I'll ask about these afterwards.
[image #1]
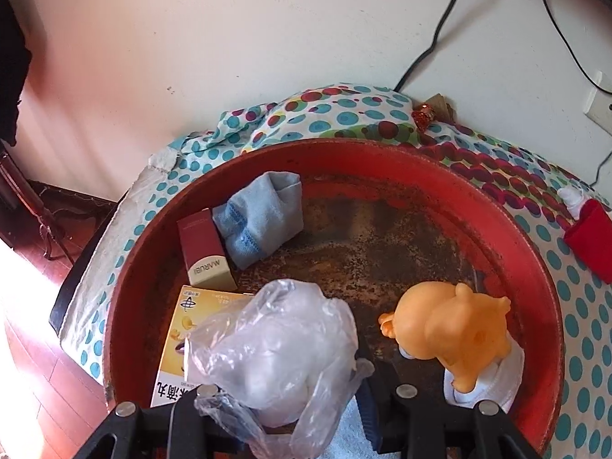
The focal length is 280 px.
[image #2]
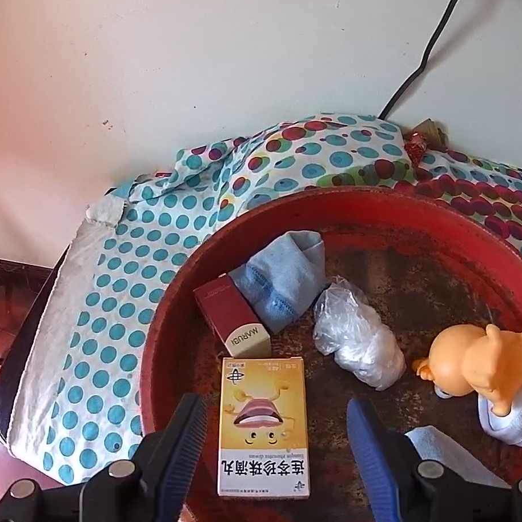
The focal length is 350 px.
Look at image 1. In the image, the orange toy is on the right.
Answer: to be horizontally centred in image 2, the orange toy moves left.
